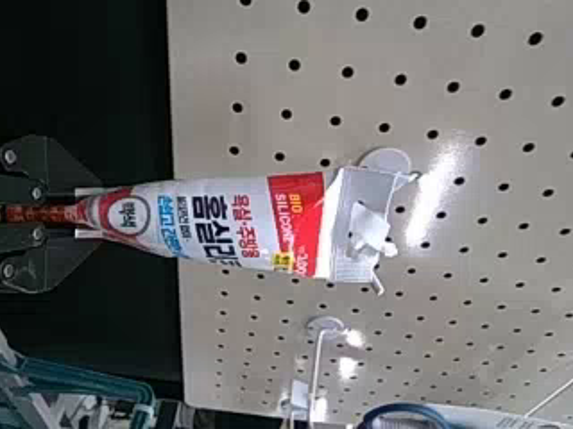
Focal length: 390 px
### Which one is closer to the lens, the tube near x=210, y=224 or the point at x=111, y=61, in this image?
tube near x=210, y=224

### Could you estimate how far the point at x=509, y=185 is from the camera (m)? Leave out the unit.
0.26

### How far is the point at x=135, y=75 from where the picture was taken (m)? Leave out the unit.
0.24

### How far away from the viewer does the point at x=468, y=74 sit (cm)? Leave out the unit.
21

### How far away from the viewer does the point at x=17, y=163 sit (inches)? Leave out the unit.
4

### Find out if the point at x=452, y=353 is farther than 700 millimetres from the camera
nope

